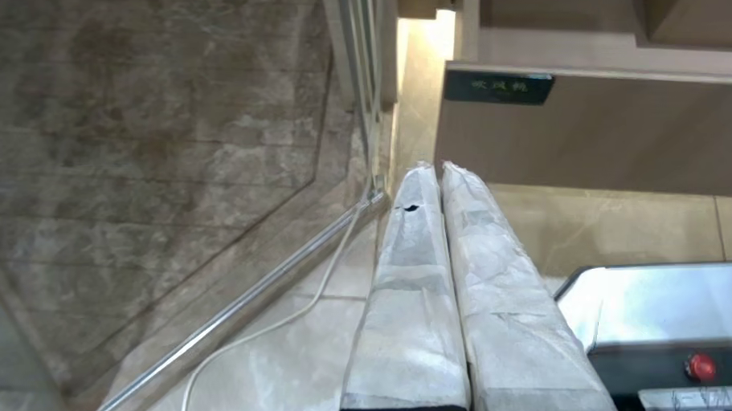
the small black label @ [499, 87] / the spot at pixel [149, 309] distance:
55 centimeters
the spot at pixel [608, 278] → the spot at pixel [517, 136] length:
17 centimeters
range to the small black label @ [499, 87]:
42 centimeters
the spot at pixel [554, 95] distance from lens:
43 centimeters
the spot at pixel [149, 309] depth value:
72 centimeters
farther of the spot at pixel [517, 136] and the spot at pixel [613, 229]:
The spot at pixel [613, 229]
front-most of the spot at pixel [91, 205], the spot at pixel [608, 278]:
The spot at pixel [608, 278]
